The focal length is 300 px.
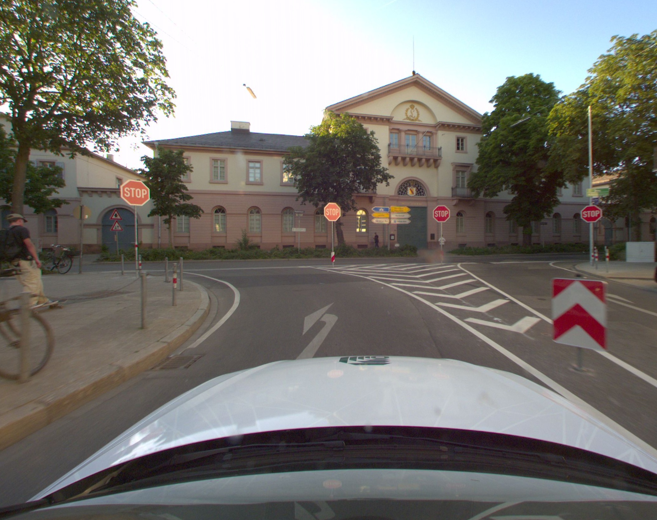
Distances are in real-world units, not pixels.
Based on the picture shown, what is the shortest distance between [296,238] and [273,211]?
3209 mm

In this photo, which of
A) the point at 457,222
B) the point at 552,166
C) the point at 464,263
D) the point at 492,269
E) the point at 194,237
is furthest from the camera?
the point at 457,222

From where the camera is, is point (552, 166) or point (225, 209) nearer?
point (552, 166)

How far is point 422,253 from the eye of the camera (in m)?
26.2

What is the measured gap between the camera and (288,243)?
29306mm

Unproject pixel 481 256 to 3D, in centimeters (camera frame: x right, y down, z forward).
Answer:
(1210, -26, 2284)

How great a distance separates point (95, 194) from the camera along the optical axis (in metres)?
27.5

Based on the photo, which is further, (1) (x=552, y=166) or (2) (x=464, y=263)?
(1) (x=552, y=166)

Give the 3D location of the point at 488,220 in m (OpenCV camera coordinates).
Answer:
(18.16, -4.39, 32.47)

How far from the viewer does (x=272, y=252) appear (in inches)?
977

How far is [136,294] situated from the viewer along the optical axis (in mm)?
7686

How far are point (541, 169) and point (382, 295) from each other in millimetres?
23173

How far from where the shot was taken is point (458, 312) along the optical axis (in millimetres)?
5902

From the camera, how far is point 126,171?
34.6 meters

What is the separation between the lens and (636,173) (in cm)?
1641

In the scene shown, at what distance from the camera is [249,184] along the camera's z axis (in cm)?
2858

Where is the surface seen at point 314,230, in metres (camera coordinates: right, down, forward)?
(-1.24, -2.88, 29.68)

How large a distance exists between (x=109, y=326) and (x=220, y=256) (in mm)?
18348

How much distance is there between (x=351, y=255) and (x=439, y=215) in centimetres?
916

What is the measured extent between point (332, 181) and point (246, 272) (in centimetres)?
1172

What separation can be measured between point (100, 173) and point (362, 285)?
31.2 metres

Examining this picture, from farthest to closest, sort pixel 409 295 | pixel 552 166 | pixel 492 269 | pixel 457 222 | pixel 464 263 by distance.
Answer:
pixel 457 222, pixel 552 166, pixel 464 263, pixel 492 269, pixel 409 295
